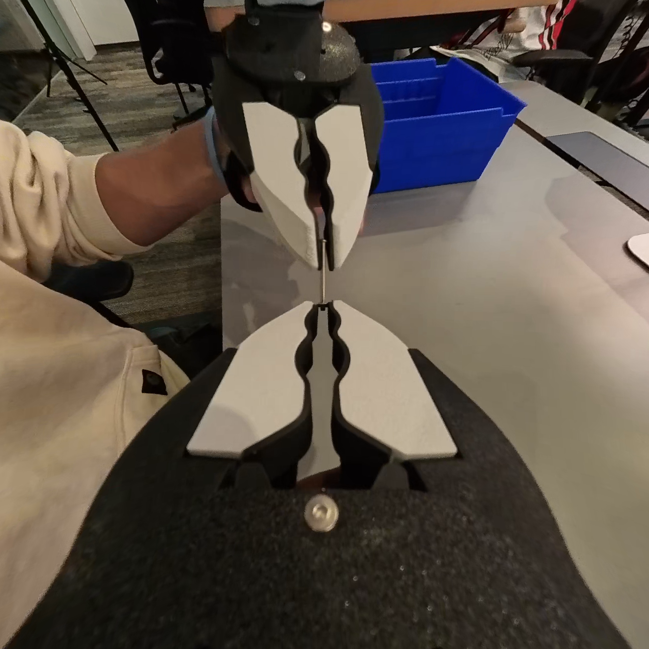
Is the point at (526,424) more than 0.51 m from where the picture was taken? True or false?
False.

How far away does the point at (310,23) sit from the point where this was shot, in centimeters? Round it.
15 cm.

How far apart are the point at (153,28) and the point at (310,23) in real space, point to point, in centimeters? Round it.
211 cm.

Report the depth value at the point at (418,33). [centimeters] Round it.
61 cm.

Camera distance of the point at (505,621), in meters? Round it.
0.04 m.

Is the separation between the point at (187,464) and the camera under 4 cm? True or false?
False.

